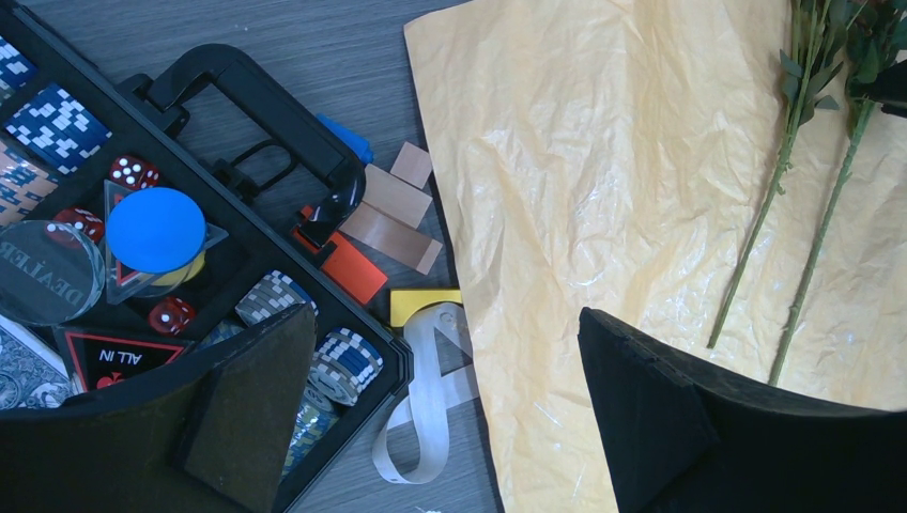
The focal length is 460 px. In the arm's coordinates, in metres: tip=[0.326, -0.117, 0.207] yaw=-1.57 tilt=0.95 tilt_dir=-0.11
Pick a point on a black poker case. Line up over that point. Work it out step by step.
Black poker case: pixel (140, 109)
Going straight down, the gripper lands at: (411, 302)
Gap right in the image ≈ -0.161 m
Gap up in the image ≈ 0.113 m
Image right, in the arm's axes = (cos(yaw), sin(yaw)) = (cos(-1.57), sin(-1.57)) = (0.001, -1.000)
Image up, in the arm's axes = (-sin(yaw), cos(yaw)) = (1.000, 0.001)
Move = gap right * image right + gap up * image up = -0.161 * (0.001, -1.000) + 0.113 * (1.000, 0.001) = (0.113, 0.161) m
Goal = tip + move = (0.326, -0.117) + (0.113, 0.161) = (0.439, 0.044) m
Length of the move = sqrt(0.113^2 + 0.161^2) = 0.197 m
Lined up to begin with (within 0.02 m)? 0.197 >= 0.02, so no
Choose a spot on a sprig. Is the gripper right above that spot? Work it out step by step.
Sprig: pixel (811, 70)
Going straight down, the gripper lands at: (411, 302)
Gap right in the image ≈ 0.330 m
Gap up in the image ≈ 0.189 m
Image right, in the arm's axes = (cos(yaw), sin(yaw)) = (cos(-1.57), sin(-1.57)) = (0.001, -1.000)
Image up, in the arm's axes = (-sin(yaw), cos(yaw)) = (1.000, 0.001)
Move = gap right * image right + gap up * image up = 0.330 * (0.001, -1.000) + 0.189 * (1.000, 0.001) = (0.189, -0.330) m
Goal = tip + move = (0.326, -0.117) + (0.189, -0.330) = (0.515, -0.447) m
Length of the move = sqrt(0.189^2 + (-0.330)^2) = 0.380 m
Lined up (within 0.02 m)? 0.380 >= 0.02, so no
